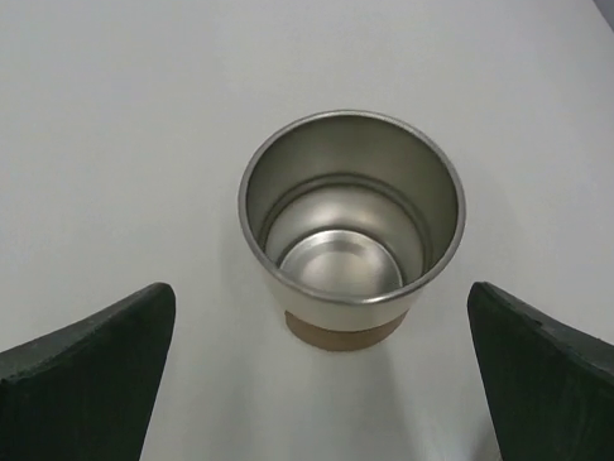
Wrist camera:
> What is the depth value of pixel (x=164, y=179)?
0.268 m
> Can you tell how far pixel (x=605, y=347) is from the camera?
0.094 m
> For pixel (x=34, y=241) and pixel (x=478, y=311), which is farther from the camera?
pixel (x=34, y=241)
